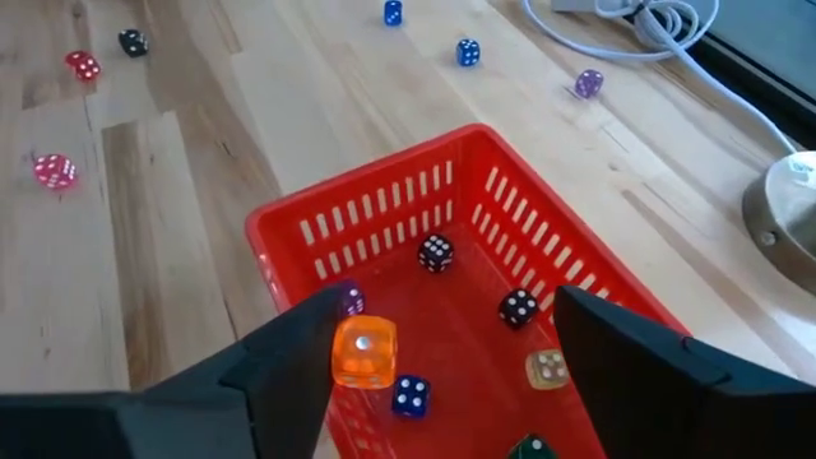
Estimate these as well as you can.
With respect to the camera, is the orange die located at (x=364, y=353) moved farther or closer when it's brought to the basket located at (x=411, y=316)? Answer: Farther.
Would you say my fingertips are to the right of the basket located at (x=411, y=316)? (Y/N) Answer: Y.
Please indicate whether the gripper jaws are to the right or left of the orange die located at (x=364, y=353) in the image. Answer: Right.
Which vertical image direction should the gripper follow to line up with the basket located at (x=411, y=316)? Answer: Down.
